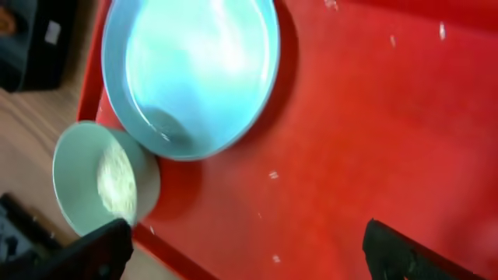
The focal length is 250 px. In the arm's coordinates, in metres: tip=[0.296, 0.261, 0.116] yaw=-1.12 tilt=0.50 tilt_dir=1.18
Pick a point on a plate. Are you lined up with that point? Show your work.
Plate: pixel (195, 70)
Spot straight below the gripper: (298, 173)
Offset right in the image ~ -0.097 m
Offset up in the image ~ 0.091 m
Image right, in the arm's axes = (cos(yaw), sin(yaw)) = (cos(-1.12), sin(-1.12)) = (0.436, -0.900)
Image up, in the arm's axes = (-sin(yaw), cos(yaw)) = (0.900, 0.436)
Move = offset right * image right + offset up * image up = -0.097 * (0.436, -0.900) + 0.091 * (0.900, 0.436) = (0.040, 0.127) m
Goal = tip + move = (0.296, 0.261) + (0.040, 0.127) = (0.336, 0.388) m
Length of the move = sqrt(0.040**2 + 0.127**2) = 0.133 m
Lined up (within 0.02 m)? 0.133 >= 0.02, so no
